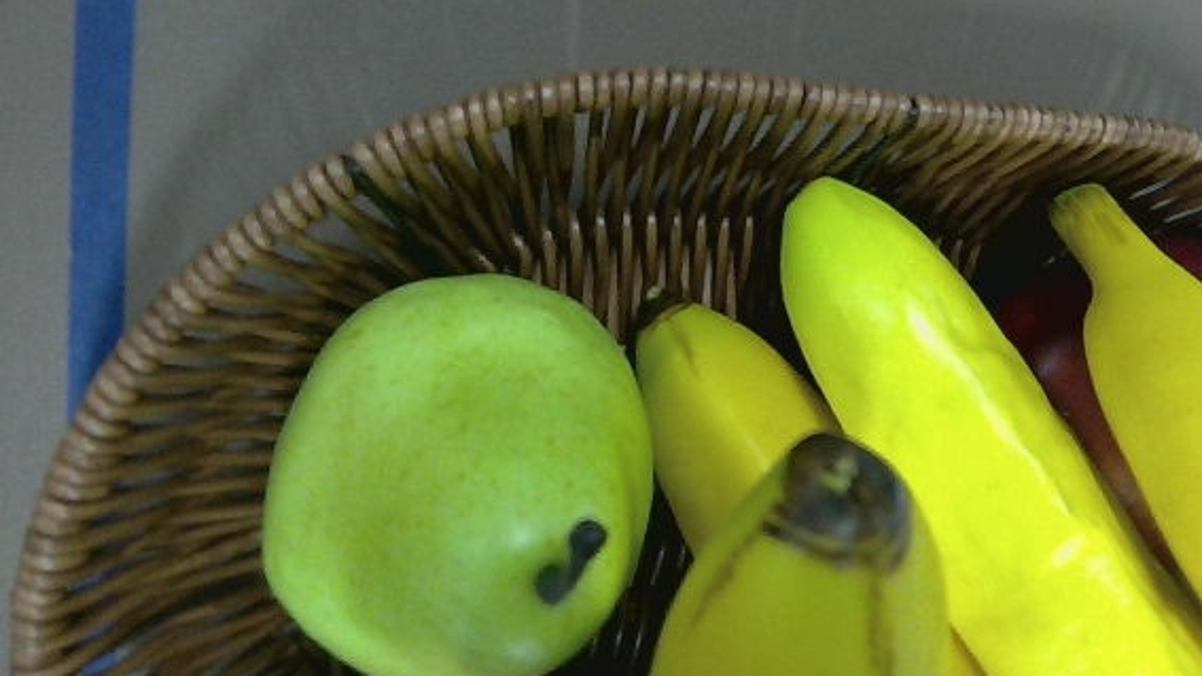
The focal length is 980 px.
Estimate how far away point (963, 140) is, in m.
0.194
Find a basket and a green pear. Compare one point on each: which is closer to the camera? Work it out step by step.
Basket: at (624, 181), depth ≈ 20.0 cm
Green pear: at (458, 492), depth ≈ 15.1 cm
Compare the depths: 15.1 < 20.0
Answer: green pear
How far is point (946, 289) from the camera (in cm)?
17.6
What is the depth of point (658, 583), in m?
0.214
